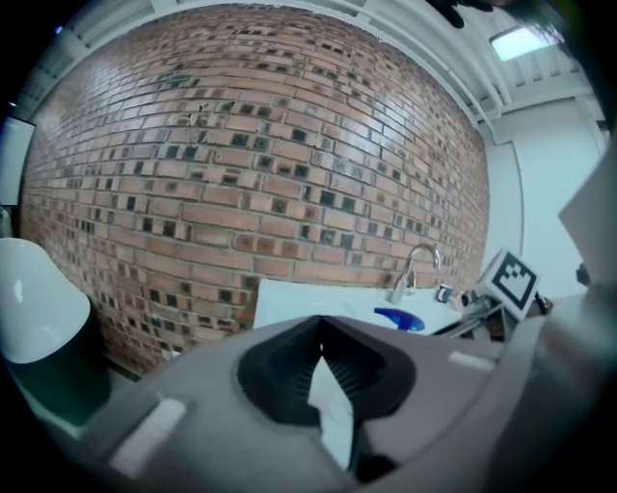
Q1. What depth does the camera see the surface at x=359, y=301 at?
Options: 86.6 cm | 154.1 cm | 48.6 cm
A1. 48.6 cm

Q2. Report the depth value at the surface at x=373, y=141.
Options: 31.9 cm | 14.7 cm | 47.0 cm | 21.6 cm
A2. 47.0 cm

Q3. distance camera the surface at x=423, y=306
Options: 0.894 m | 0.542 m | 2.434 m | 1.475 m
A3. 0.542 m

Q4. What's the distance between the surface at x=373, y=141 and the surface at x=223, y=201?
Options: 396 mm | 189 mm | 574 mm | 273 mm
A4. 574 mm

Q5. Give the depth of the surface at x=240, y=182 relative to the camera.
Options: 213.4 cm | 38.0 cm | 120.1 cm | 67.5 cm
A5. 38.0 cm

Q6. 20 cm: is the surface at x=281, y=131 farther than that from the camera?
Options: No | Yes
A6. Yes

